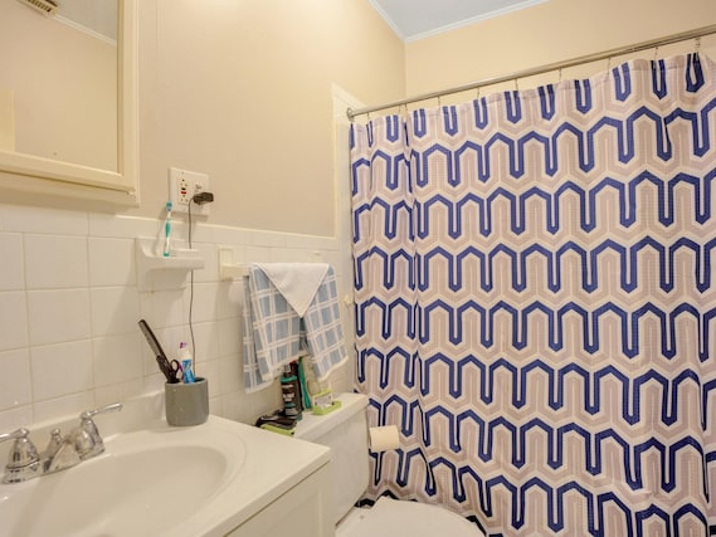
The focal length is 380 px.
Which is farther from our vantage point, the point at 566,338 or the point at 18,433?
the point at 566,338

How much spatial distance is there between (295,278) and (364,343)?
628 millimetres

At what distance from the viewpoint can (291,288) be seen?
43.9 inches

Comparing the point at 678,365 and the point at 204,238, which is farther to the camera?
the point at 678,365

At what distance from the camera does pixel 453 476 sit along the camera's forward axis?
148cm

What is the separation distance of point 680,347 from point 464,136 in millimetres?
997

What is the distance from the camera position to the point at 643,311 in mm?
1231

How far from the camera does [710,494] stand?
1164mm

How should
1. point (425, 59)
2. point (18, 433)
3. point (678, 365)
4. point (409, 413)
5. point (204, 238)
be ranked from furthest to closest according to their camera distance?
point (425, 59) → point (409, 413) → point (678, 365) → point (204, 238) → point (18, 433)

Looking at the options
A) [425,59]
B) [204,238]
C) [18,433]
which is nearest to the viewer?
[18,433]

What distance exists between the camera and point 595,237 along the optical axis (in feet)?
4.25

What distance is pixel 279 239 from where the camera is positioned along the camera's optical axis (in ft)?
4.09

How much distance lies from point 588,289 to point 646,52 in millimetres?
1376

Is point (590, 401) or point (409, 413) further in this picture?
point (409, 413)

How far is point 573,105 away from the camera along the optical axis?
4.33ft

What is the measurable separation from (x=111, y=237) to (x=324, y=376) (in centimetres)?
69

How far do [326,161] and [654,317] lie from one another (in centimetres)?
125

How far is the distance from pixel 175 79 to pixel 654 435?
1.74 metres

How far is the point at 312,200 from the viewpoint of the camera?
4.70 ft

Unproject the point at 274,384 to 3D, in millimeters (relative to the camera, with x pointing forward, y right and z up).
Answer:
(1216, -263, -367)

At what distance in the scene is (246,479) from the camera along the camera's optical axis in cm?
63

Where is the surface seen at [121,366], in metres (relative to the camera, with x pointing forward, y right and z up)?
(0.82, -0.51, -0.21)

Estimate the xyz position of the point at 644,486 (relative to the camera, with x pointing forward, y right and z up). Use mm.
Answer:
(1224, 913, -693)
